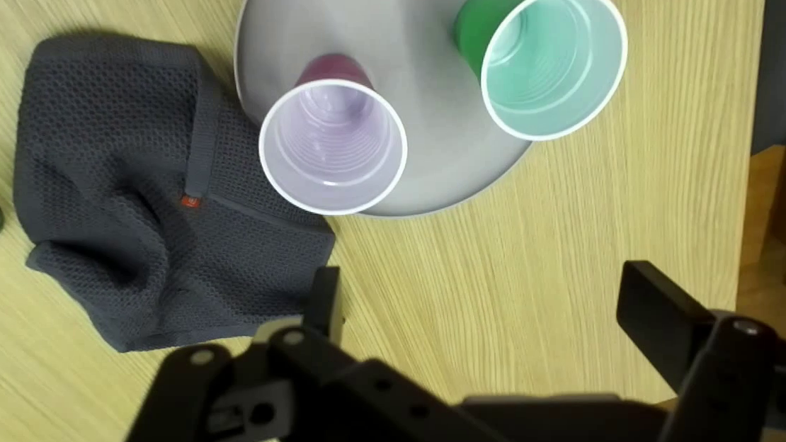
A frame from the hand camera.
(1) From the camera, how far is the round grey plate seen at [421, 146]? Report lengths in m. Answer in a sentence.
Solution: In this image, the depth of the round grey plate seen at [421, 146] is roughly 0.457m.
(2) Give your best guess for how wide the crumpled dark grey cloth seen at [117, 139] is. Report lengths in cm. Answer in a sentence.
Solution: The physical width of the crumpled dark grey cloth seen at [117, 139] comes out to 30.7cm.
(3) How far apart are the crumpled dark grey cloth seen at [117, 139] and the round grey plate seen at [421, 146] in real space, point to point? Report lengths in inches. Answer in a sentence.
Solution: Measured point to point, the crumpled dark grey cloth seen at [117, 139] and the round grey plate seen at [421, 146] are 9.5in apart.
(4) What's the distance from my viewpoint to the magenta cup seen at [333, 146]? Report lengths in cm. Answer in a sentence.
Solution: The estimated depth of the magenta cup seen at [333, 146] from the camera is 42.5cm.
